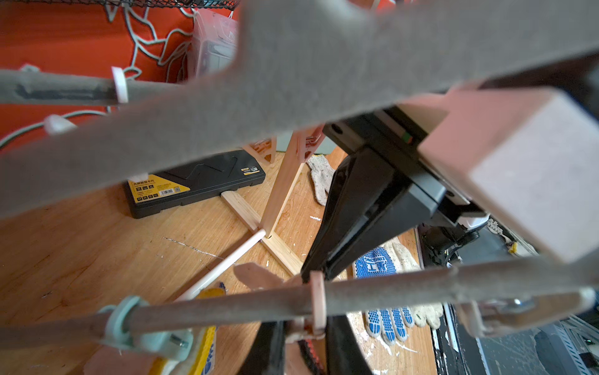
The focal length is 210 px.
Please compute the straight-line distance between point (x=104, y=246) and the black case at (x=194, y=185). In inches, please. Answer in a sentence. The real-world distance between point (x=104, y=246) and the black case at (x=194, y=185) is approximately 5.7 inches.
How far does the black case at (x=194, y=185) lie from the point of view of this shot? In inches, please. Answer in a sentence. From where the picture was taken, the black case at (x=194, y=185) is about 15.2 inches away.
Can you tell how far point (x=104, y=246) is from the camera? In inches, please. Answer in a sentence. Looking through the camera, point (x=104, y=246) is about 11.6 inches away.
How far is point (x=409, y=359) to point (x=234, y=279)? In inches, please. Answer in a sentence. The real-world distance between point (x=409, y=359) and point (x=234, y=279) is approximately 13.0 inches.
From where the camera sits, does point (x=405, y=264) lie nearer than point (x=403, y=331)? no
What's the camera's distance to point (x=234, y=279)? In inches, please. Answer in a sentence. The distance between the lens and point (x=234, y=279) is 13.2 inches.
